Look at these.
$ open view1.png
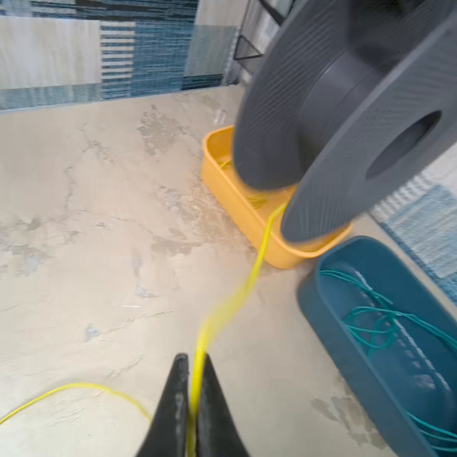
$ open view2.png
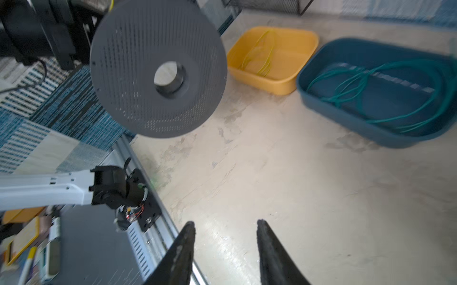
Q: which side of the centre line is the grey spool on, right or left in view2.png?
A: left
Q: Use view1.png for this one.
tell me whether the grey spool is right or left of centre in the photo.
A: right
